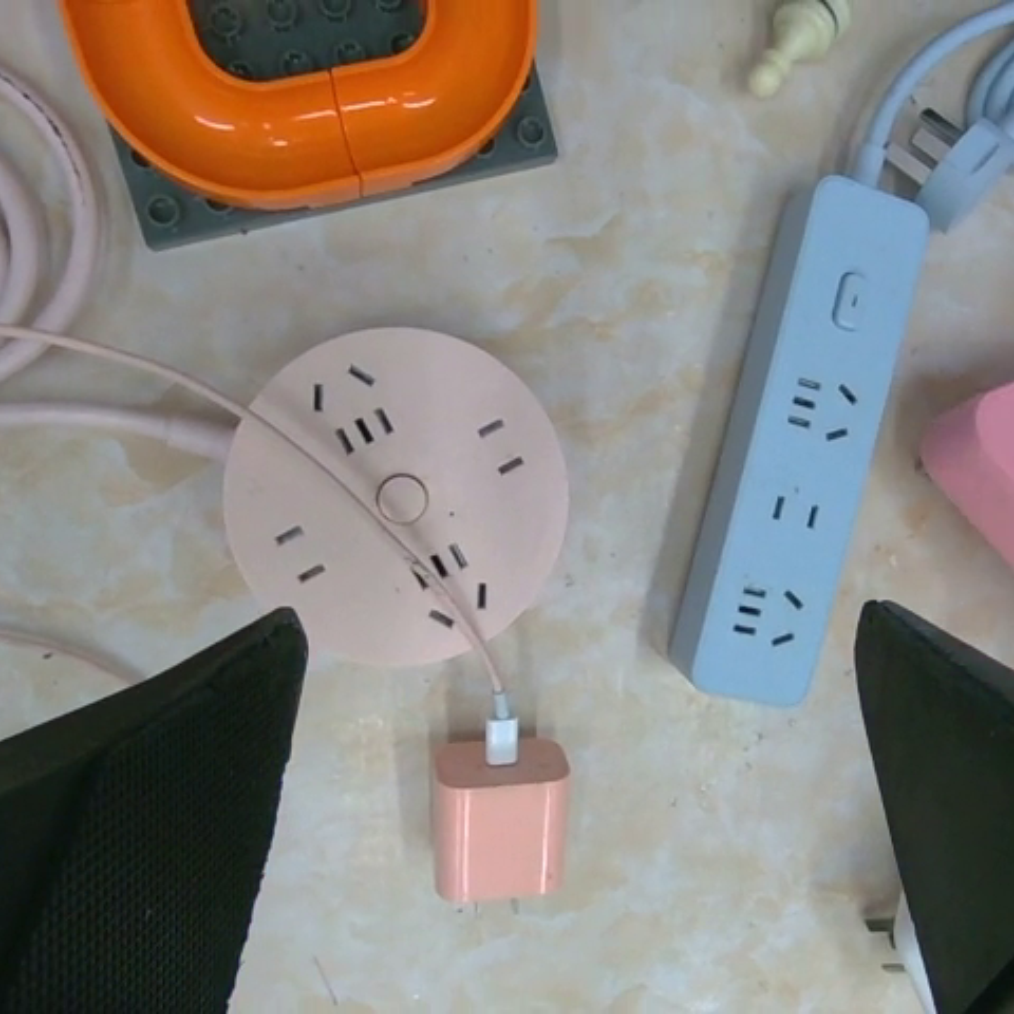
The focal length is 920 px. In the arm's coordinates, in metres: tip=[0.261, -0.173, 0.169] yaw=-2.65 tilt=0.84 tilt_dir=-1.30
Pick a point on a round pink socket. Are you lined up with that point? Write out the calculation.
Round pink socket: pixel (393, 497)
Where the gripper would land if it went straight down: (480, 548)
Error right in the picture ≈ -0.025 m
Error up in the picture ≈ 0.015 m
Picture right, in the arm's axes = (cos(yaw), sin(yaw)) = (cos(-2.65), sin(-2.65)) = (-0.882, -0.472)
Picture up, in the arm's axes = (-sin(yaw), cos(yaw)) = (0.472, -0.882)
Move = error right × picture right + error up × picture up = -0.025 × (-0.882, -0.472) + 0.015 × (0.472, -0.882) = (0.029, -0.001) m
New position = tip + move = (0.261, -0.173) + (0.029, -0.001) = (0.290, -0.174) m
Distance to move = √(0.029² + (-0.001)²) = 0.029 m
Lined up (within 0.02 m)? 0.029 ≥ 0.02, so no
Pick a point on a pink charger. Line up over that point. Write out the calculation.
Pink charger: pixel (501, 816)
Where the gripper would land if it went straight down: (480, 548)
Error right in the picture ≈ 0.007 m
Error up in the picture ≈ -0.083 m
Picture right, in the arm's axes = (cos(yaw), sin(yaw)) = (cos(-2.65), sin(-2.65)) = (-0.882, -0.472)
Picture up, in the arm's axes = (-sin(yaw), cos(yaw)) = (0.472, -0.882)
Move = error right × picture right + error up × picture up = 0.007 × (-0.882, -0.472) + (-0.083) × (0.472, -0.882) = (-0.045, 0.070) m
New position = tip + move = (0.261, -0.173) + (-0.045, 0.070) = (0.216, -0.103) m
Distance to move = √((-0.045)² + 0.070²) = 0.083 m
Lined up before the move (within 0.02 m)? 0.083 ≥ 0.02, so no
